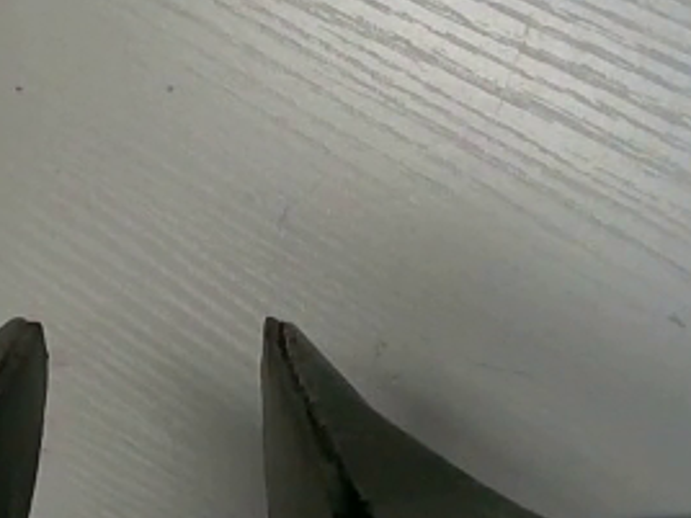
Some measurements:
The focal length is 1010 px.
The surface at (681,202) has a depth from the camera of 0.209 m.
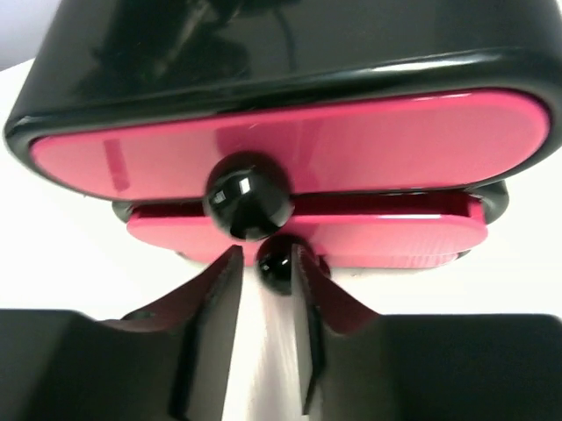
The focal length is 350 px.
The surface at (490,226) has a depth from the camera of 0.238 m.
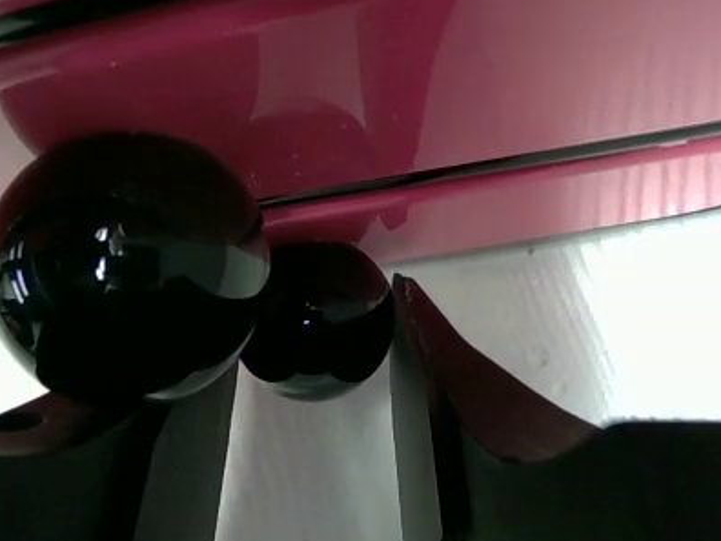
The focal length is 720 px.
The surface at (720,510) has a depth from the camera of 0.033 m.
